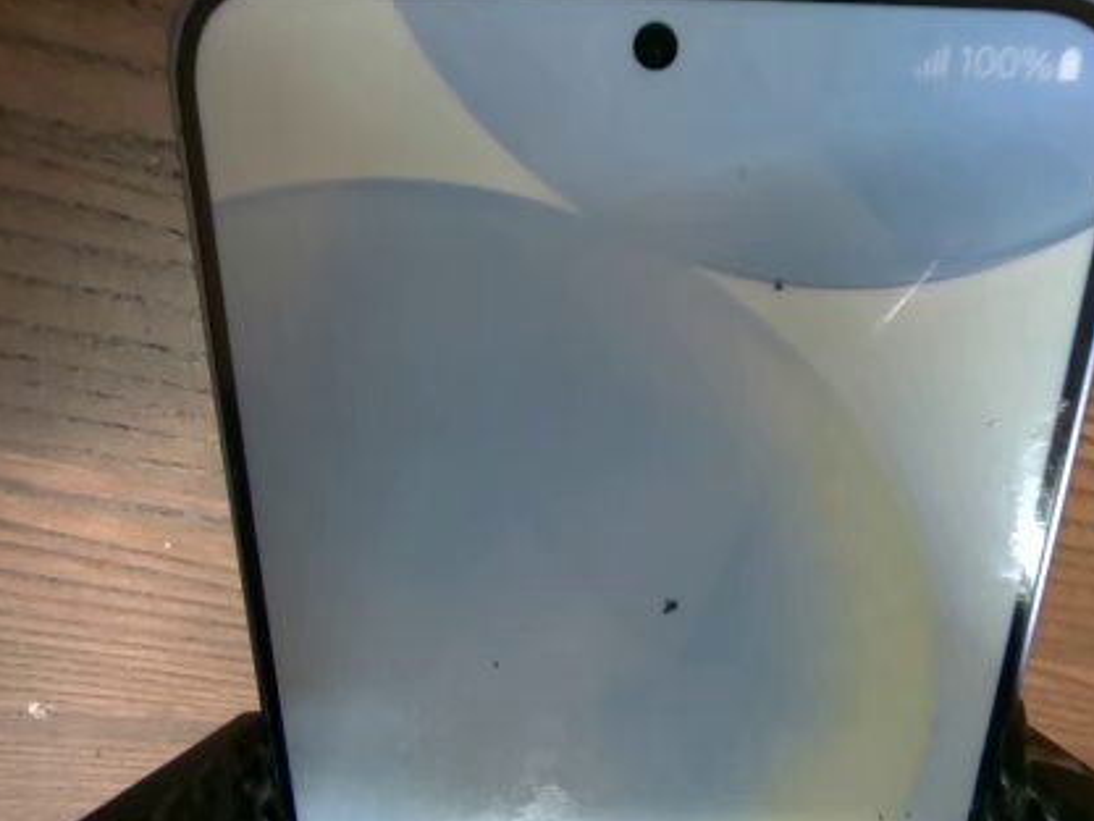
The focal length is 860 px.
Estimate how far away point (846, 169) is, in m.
0.067
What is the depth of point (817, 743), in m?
0.085
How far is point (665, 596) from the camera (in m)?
0.080
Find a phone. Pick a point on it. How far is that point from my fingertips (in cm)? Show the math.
Where the fingertips would meet: at (639, 762), depth ~ 9.5 cm
Phone: at (659, 250), depth ~ 6.9 cm
Forward = object depth - fingertip depth = 6.9 - 9.5 = -2.6 cm
Right of the fingertips ~ 0.2 cm
Down from the fingertips ~ -5.1 cm
Distance = sqrt(forward**2 + right**2 + down**2) = sqrt((-2.6)**2 + 0.2**2 + (-5.1)**2) = 5.7 cm
